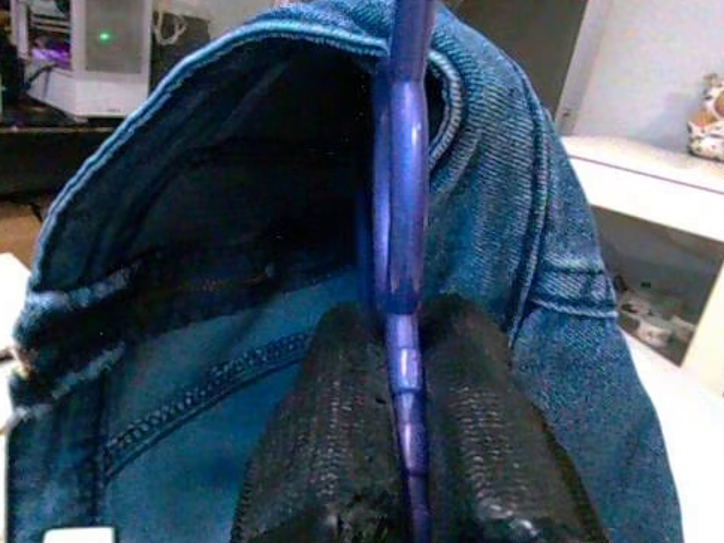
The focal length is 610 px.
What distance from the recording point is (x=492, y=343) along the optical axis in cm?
8.1

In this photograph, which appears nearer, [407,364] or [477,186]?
[407,364]

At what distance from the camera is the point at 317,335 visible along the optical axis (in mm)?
86

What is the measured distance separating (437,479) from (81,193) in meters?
0.110

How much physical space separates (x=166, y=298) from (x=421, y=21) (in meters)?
0.127

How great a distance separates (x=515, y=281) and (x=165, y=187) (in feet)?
0.282

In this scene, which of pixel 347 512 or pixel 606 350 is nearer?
pixel 347 512

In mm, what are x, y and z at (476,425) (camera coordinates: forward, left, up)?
(65, -12, -16)

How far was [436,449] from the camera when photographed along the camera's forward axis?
66 millimetres

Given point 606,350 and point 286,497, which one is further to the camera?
point 606,350

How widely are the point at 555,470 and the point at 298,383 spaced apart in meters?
0.031

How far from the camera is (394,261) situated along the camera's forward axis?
82 mm

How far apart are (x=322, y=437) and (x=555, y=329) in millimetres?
67

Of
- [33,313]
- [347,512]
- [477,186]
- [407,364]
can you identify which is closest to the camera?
[347,512]

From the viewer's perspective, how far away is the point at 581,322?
0.117 metres

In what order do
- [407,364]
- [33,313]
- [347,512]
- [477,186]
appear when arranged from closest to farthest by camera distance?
[347,512] < [407,364] < [477,186] < [33,313]

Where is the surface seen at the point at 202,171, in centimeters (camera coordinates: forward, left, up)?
(14.3, 3.8, 2.4)

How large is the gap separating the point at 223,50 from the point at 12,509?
0.197 metres

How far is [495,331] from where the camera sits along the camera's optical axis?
85 millimetres

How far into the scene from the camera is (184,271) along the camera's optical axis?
0.172 meters

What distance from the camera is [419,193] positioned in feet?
0.261

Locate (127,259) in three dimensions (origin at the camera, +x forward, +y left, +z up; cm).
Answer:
(16.3, 6.5, 0.3)

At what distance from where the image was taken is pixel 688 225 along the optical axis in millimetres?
858
